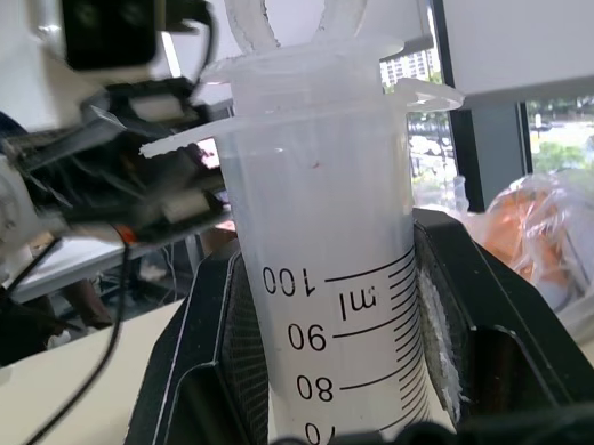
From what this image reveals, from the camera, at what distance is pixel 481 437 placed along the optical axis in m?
0.061

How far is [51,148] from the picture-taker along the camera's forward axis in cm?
16.2

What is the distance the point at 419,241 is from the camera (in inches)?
3.20

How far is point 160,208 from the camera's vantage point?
152mm

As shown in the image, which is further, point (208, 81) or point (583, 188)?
point (583, 188)

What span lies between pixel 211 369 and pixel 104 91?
120 mm

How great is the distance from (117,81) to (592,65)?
86.2cm

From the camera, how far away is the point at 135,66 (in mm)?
156

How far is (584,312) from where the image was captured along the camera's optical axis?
1.015 ft

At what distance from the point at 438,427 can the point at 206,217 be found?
0.373ft

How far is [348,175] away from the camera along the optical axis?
7.2cm

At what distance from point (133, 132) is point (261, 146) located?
88 mm

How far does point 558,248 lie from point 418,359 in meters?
0.306

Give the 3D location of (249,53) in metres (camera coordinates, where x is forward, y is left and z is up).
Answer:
(0.074, 0.008, 0.028)

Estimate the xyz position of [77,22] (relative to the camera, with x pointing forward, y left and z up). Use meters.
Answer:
(0.148, 0.074, 0.067)

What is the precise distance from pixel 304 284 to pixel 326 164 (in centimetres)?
2.1

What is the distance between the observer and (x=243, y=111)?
0.241 feet

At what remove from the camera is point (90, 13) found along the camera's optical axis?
5.90 inches

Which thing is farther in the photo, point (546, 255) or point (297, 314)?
point (546, 255)

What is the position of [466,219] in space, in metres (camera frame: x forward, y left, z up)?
(0.468, -0.174, 0.003)

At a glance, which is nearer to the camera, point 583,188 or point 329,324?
point 329,324
